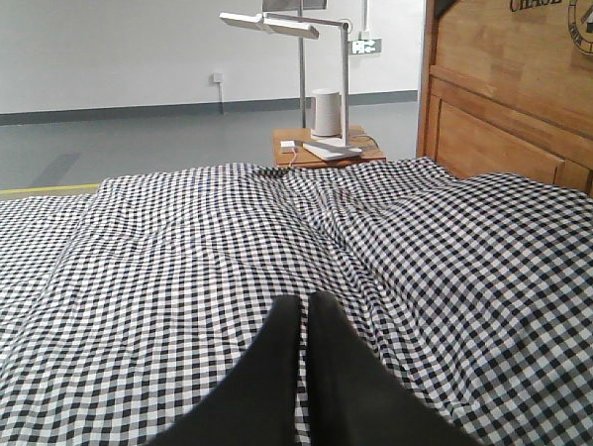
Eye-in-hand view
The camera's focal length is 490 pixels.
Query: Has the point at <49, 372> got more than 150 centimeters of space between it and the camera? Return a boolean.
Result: False
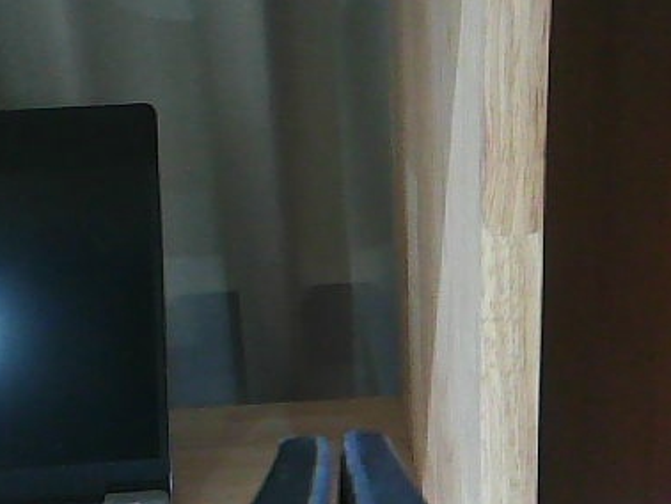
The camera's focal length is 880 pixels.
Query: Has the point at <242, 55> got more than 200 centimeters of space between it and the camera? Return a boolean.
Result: False
